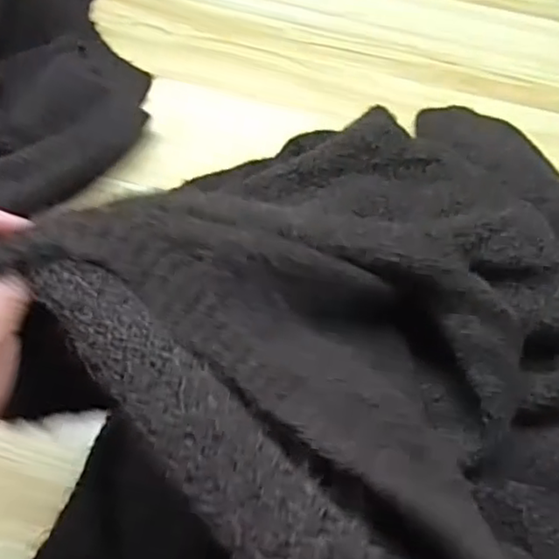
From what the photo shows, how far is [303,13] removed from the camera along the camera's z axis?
0.754 metres

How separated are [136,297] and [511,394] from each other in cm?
28.8

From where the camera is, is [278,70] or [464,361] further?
[278,70]

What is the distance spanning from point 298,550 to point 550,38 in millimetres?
687

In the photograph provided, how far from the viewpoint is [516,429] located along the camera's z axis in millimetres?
486

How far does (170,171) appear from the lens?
0.646 m

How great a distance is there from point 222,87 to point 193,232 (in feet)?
1.300

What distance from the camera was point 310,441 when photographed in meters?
0.315

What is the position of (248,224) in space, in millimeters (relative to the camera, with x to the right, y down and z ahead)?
(-18, -32, 385)

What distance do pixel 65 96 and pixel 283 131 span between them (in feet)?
0.702

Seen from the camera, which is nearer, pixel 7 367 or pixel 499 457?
pixel 7 367

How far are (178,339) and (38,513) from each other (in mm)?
300

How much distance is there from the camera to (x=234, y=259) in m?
0.365

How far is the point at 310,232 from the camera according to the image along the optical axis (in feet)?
1.329

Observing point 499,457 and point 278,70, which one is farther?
point 278,70

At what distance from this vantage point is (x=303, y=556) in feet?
0.831

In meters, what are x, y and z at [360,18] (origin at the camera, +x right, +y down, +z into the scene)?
(0.093, -0.300, 0.752)

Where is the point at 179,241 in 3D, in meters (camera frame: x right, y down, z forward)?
(-0.052, -0.020, 0.344)

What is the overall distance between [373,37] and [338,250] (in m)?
0.421

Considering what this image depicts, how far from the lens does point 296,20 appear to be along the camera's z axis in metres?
0.747

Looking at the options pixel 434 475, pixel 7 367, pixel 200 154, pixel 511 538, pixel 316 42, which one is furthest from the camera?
pixel 316 42

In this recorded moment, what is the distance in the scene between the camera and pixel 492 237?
1.631 ft

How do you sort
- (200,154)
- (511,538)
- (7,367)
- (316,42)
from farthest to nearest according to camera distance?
(316,42), (200,154), (511,538), (7,367)
